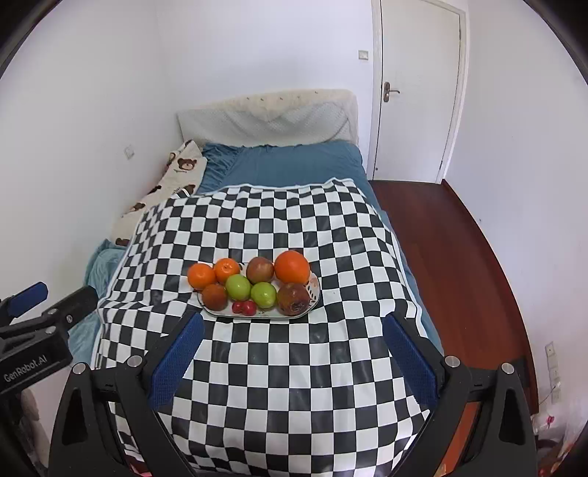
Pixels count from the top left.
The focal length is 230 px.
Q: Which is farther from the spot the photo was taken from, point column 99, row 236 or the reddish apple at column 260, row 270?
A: point column 99, row 236
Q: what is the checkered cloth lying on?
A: the checkered cloth is lying on the bed.
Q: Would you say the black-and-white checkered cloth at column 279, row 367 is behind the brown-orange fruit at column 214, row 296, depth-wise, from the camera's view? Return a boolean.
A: false
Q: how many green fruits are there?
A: there are two green fruits.
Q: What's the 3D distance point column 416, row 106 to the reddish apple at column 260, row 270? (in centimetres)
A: 203.8 centimetres
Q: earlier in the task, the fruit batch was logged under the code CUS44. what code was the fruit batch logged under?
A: the fruit batch was logged under CUS44.
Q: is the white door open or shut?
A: the white door is shut.
